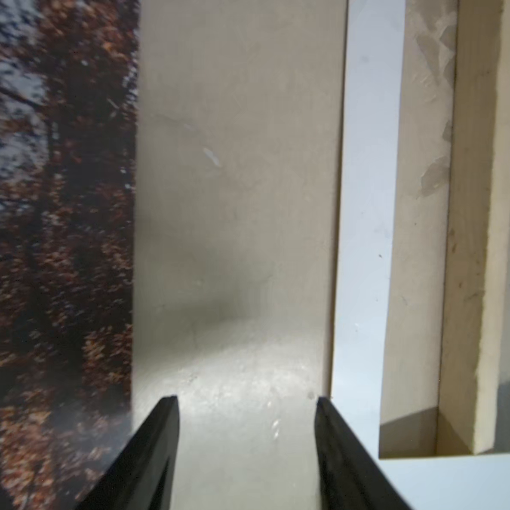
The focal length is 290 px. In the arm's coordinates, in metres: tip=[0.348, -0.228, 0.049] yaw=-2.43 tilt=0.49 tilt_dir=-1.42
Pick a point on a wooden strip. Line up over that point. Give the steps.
Wooden strip: pixel (491, 20)
Spot straight below the gripper: (221, 367)
Offset right in the picture ~ 0.126 m
Offset up in the picture ~ 0.150 m
Picture right, in the arm's axes = (cos(yaw), sin(yaw)) = (cos(-2.43), sin(-2.43)) = (-0.757, -0.653)
Picture up, in the arm's axes = (-sin(yaw), cos(yaw)) = (0.653, -0.757)
Move = offset right * picture right + offset up * picture up = 0.126 * (-0.757, -0.653) + 0.150 * (0.653, -0.757) = (0.003, -0.196) m
New position = tip + move = (0.348, -0.228) + (0.003, -0.196) = (0.351, -0.424) m
Distance to move = sqrt(0.003**2 + (-0.196)**2) = 0.196 m
Lined up already (within 0.02 m)? 0.196 >= 0.02, so no
